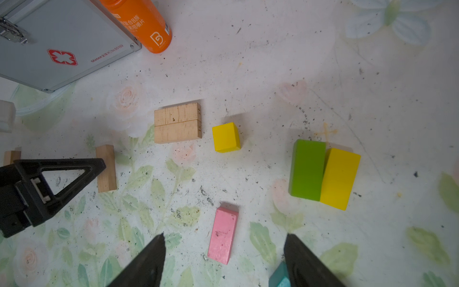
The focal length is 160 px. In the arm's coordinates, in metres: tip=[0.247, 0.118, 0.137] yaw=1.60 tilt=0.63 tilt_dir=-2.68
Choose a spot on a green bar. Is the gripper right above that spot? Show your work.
Green bar: pixel (308, 168)
Going straight down, the gripper lands at: (251, 200)
Offset right in the picture ≈ 0.067 m
Offset up in the picture ≈ 0.040 m
Picture right, in the arm's axes = (cos(yaw), sin(yaw)) = (cos(1.60), sin(1.60)) = (-0.029, 1.000)
Picture up, in the arm's axes = (-sin(yaw), cos(yaw)) = (-1.000, -0.029)
Move = offset right × picture right + offset up × picture up = 0.067 × (-0.029, 1.000) + 0.040 × (-1.000, -0.029) = (-0.042, 0.066) m
Goal = tip + move = (0.247, 0.118) + (-0.042, 0.066) = (0.205, 0.184) m
Distance to move = √((-0.042)² + 0.066²) = 0.078 m
Lined up (within 0.02 m)? 0.078 ≥ 0.02, so no
